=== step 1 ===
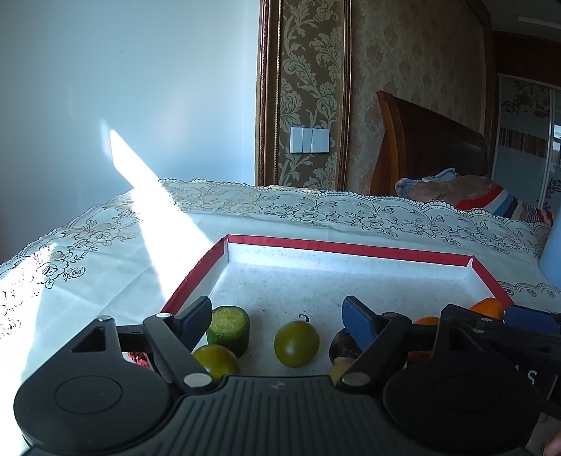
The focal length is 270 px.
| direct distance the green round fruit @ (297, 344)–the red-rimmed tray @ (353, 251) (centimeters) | 15.2 |
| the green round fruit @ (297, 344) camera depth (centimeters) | 17.0 |
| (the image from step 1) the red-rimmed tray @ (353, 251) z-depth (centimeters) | 29.5 |
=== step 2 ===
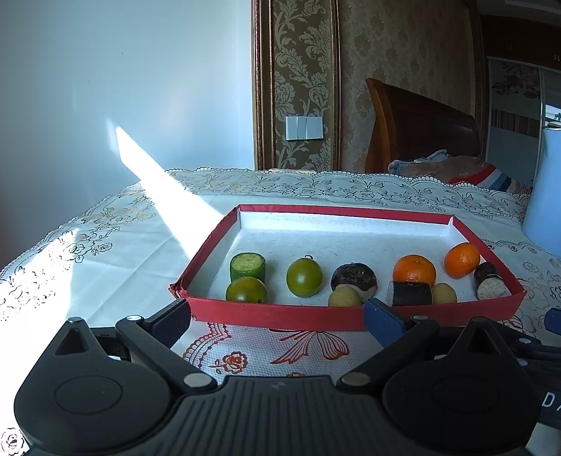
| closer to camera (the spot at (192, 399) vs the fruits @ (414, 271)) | spot at (192, 399) |
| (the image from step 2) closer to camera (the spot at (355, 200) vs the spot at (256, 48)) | spot at (355, 200) |
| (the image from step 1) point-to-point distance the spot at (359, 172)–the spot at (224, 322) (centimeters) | 113.0 |
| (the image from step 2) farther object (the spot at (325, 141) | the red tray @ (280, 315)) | spot at (325, 141) |
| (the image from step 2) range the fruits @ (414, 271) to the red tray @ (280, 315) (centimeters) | 12.7 |
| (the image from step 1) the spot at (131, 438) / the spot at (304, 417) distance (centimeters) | 3.6 |
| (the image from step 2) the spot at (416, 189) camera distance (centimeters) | 56.6 |
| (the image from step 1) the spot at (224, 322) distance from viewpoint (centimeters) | 18.3 |
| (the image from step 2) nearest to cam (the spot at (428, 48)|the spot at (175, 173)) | spot at (175, 173) |
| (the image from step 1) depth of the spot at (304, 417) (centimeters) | 4.6 |
